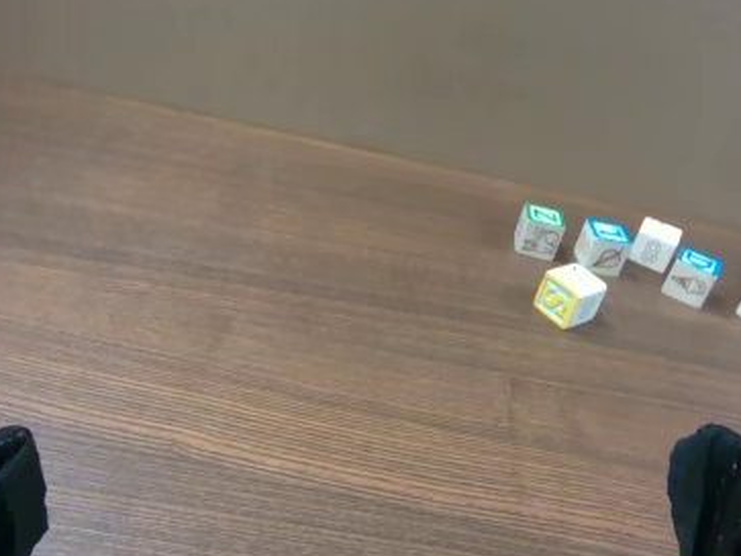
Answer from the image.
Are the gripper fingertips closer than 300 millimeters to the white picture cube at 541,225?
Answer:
no
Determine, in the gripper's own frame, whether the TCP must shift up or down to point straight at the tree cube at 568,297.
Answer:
In the gripper's frame, pointing straight at the tree cube at 568,297 requires the gripper to move down.
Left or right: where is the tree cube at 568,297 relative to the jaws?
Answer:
Relative to the end effector, the tree cube at 568,297 falls on the right.
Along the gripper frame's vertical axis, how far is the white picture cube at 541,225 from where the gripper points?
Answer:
The up/down move of the end effector in its own frame that lines it up with the white picture cube at 541,225 is 146 millimeters down.
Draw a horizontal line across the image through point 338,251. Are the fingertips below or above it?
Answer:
The fingertips appear below point 338,251 in the image.
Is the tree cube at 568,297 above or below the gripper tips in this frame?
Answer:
In the frame, the tree cube at 568,297 is above the gripper tips.
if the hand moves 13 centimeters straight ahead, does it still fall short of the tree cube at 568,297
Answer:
yes
